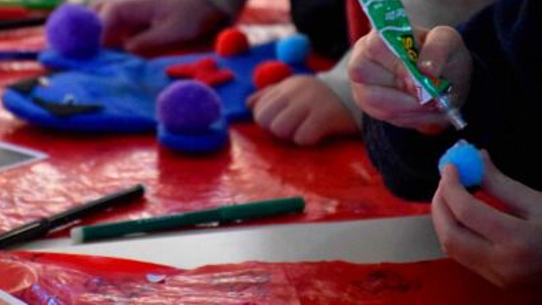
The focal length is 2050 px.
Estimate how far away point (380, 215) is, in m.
1.313
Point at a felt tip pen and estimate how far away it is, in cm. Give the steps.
Pixel: (189, 219)
Edges: (73, 235), (304, 202)
Span in pixels = sqrt((304 - 73)^2 + (235 - 202)^2) = 233 px
Real span: about 14.7 cm
Distance from the camera = focal length * real span / span in pixels = 2050 * 14.7 / 233 = 129.3 cm
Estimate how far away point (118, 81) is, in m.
1.494
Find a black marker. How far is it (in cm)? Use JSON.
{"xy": [57, 220], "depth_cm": 128.0}
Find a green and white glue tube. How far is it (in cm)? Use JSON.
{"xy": [391, 17], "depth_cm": 113.5}
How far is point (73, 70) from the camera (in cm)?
151.8
